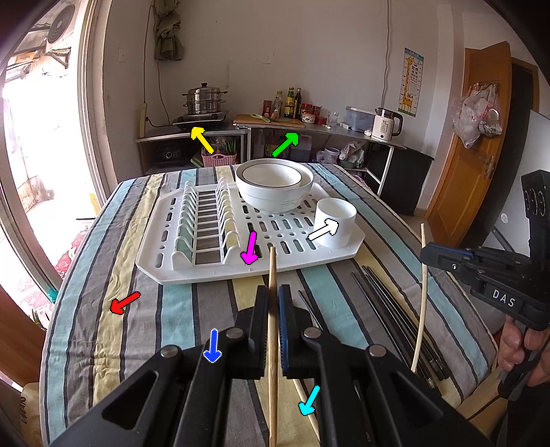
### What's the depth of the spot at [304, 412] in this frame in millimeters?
158

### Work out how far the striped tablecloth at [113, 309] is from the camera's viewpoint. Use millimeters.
224

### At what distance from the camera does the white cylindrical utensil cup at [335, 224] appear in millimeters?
314

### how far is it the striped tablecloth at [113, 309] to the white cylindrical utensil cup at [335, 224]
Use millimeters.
354

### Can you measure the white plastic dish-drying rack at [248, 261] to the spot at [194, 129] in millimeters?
1131

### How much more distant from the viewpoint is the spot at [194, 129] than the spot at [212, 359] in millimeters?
1043

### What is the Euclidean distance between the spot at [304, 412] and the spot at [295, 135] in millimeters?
1612

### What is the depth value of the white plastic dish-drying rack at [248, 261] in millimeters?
312

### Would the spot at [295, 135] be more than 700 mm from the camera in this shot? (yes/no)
yes

